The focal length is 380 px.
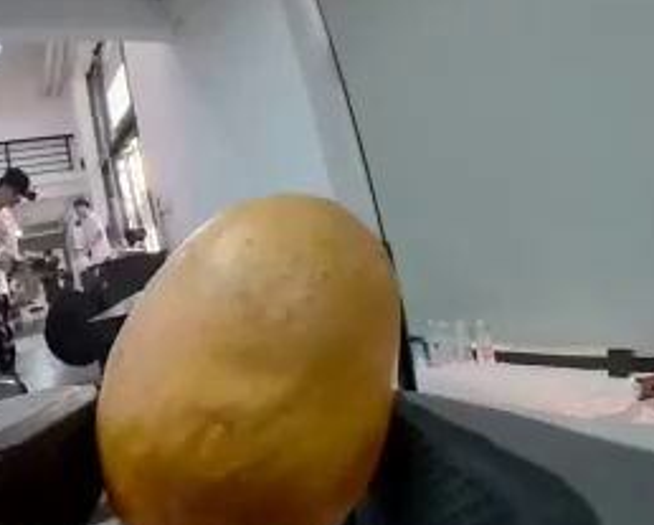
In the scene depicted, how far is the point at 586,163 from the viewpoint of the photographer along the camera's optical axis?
4.062ft

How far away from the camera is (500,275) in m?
1.581

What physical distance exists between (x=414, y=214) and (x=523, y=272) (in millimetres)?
536

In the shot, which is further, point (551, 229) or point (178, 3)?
point (178, 3)

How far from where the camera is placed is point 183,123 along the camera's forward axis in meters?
2.752

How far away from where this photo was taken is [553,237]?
1.390 metres

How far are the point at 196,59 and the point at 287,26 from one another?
1.069 meters

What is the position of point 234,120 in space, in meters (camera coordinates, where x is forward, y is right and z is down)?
(2.229, -0.552, -0.878)

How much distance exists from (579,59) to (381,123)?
0.885 m

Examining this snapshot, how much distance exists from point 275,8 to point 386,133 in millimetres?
865

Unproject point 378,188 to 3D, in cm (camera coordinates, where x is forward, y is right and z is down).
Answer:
(189.8, 26.0, -35.3)

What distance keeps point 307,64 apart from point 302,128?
0.318 metres

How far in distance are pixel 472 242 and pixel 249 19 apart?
1.645 m

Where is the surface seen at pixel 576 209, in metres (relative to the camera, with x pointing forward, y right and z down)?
(1.308, 0.887, -0.162)

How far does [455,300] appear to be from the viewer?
5.779 ft

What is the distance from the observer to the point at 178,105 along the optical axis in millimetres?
2746

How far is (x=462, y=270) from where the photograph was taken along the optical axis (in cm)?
169.6

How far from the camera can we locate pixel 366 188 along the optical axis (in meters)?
1.902

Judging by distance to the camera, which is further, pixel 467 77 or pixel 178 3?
pixel 178 3

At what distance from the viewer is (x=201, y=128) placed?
2.557m

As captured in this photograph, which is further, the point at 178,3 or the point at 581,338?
the point at 178,3
